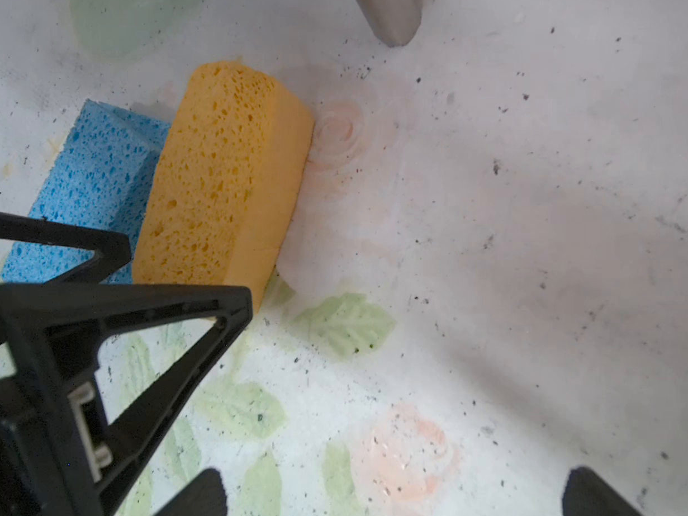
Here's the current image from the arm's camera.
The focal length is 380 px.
Query: Estimate how far from the lens pixel 454,61 is.
1) 87 mm 2) 175 mm
Result: 2
Query: closer one? pixel 175,486 / pixel 569,401
1) pixel 569,401 2) pixel 175,486
Result: 1
Query: Depth of pixel 660,221 from the viewer?
1) 263 mm 2) 123 mm
Result: 2
Query: From pixel 175,486, how far is pixel 553,436?
1) 335 mm 2) 66 mm 3) 113 mm 4) 195 mm
Result: 4
Query: Pixel 553,436 or pixel 7,411, which one's closer?
1) pixel 7,411 2) pixel 553,436
Result: 1
Query: how far pixel 454,61 from pixel 569,401
1) 19 mm 2) 75 mm 3) 147 mm 4) 38 mm
Result: 3
Query: Depth reading at pixel 394,103?
1) 186 mm 2) 117 mm 3) 472 mm 4) 297 mm
Result: 1
Query: Tell me how far it is between pixel 7,411 and pixel 660,221.
1) 203 mm 2) 26 mm 3) 102 mm 4) 51 mm
Result: 1
